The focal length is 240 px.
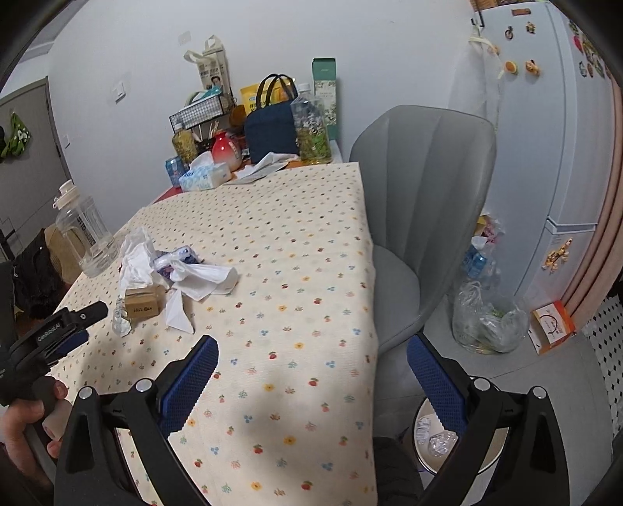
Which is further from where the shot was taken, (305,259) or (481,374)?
(481,374)

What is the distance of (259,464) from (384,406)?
805mm

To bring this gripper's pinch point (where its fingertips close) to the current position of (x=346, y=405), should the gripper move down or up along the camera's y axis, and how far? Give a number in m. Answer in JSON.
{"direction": "down", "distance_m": 0.071}

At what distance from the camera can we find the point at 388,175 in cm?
65.3

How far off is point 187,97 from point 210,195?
704 mm

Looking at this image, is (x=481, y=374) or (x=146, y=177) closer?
(x=481, y=374)

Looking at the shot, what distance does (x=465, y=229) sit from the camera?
0.39 metres

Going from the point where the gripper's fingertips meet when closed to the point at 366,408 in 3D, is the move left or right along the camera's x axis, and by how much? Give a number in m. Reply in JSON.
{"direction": "right", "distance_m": 0.043}

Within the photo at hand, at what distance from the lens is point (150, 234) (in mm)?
469

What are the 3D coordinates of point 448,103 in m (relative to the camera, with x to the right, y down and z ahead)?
(0.606, -0.720, 0.741)

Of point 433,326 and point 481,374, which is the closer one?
point 481,374

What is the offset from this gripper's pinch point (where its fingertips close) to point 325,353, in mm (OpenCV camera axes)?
(11, 39, 70)

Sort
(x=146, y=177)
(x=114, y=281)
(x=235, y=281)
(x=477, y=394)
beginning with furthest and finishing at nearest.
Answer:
(x=146, y=177) > (x=114, y=281) > (x=235, y=281) > (x=477, y=394)

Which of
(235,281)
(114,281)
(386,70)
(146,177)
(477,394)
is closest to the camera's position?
(477,394)

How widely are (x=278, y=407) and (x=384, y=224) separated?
2.201ft

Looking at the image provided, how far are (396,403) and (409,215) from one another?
0.68m

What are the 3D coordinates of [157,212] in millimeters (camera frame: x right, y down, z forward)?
(-449, -158, 579)

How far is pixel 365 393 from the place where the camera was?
0.17m

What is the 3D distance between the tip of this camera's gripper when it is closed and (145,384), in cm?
9.0

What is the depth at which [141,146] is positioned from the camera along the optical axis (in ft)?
3.04

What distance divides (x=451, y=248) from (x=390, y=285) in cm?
23.7

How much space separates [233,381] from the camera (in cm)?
18.8

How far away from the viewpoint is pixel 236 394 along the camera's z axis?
0.584ft

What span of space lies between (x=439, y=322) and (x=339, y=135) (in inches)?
37.47

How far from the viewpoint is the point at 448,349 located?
0.87m

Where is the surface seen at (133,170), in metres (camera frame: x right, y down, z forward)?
(-1.030, -0.559, 1.016)

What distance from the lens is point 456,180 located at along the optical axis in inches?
16.77
